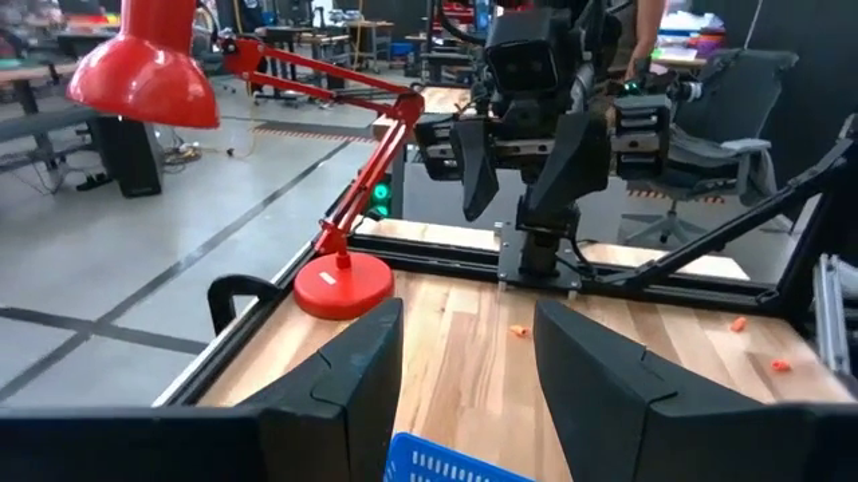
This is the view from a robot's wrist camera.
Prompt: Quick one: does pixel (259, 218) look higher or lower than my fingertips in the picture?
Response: Higher.

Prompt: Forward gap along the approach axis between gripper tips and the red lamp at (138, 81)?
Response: 11.9 inches.

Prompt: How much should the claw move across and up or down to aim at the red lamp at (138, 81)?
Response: 10.5 inches to the left and 2.4 inches up.

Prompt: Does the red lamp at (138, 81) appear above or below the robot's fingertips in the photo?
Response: Above.

